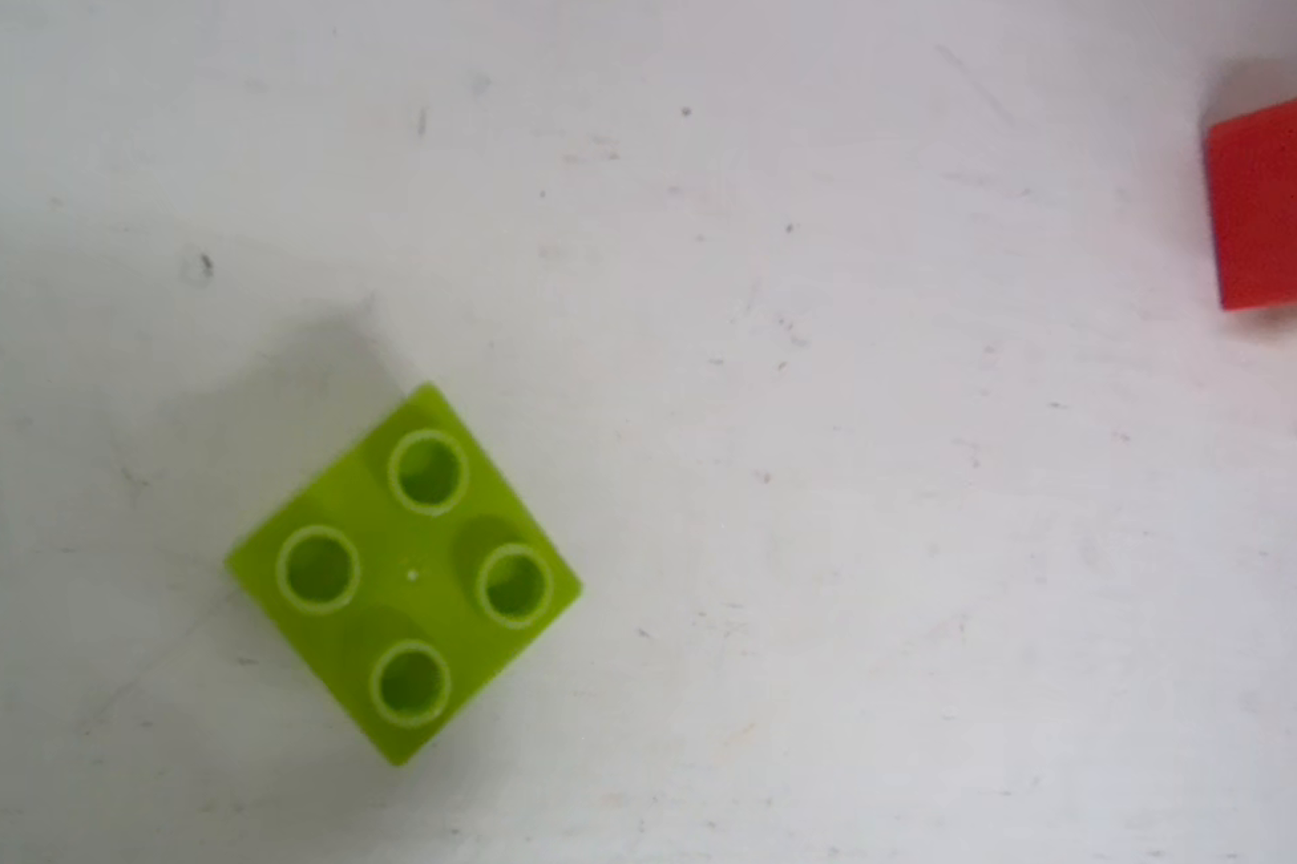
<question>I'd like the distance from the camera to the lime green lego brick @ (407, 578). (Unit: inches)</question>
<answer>About 4.2 in.</answer>
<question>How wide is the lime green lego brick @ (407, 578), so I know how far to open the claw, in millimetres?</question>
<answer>About 31 mm.</answer>
